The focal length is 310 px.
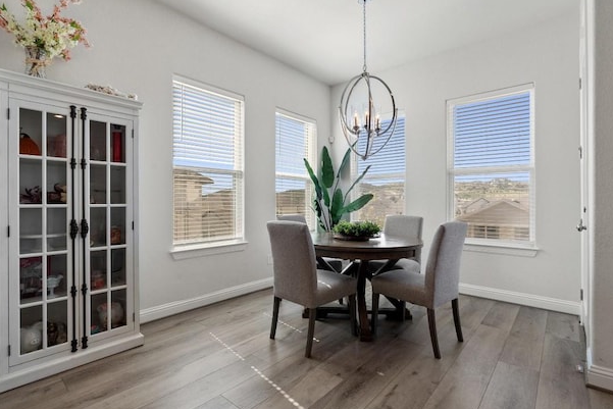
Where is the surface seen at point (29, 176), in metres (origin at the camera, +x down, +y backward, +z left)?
(-0.17, -1.91, 1.75)

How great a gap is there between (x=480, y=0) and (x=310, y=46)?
1.78m

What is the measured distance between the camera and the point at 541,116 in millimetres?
3296

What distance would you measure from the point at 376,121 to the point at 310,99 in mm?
2141

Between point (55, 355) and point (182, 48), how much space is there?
110 inches

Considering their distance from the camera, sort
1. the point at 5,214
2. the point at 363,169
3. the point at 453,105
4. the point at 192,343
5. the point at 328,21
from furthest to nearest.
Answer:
the point at 363,169 → the point at 453,105 → the point at 328,21 → the point at 192,343 → the point at 5,214

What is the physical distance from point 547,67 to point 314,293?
11.0ft

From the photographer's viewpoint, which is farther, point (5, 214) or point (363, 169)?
point (363, 169)

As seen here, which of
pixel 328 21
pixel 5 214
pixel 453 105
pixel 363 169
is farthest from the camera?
pixel 363 169

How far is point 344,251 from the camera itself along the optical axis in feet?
7.72

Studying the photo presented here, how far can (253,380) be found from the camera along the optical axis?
189cm

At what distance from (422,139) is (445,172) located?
1.75ft

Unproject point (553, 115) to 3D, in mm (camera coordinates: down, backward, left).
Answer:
(-907, -3221, -2521)

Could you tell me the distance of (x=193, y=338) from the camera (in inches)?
97.7

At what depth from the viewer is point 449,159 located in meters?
3.90

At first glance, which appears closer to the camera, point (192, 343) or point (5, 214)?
point (5, 214)

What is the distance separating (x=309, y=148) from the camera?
474 centimetres

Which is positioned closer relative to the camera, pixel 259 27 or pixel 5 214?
pixel 5 214

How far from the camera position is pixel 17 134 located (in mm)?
1837

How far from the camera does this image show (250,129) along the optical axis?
3729 mm

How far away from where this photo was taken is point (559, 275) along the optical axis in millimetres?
3192

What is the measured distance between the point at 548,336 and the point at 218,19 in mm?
4202

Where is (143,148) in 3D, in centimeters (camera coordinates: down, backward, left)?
(-51, -278, 149)
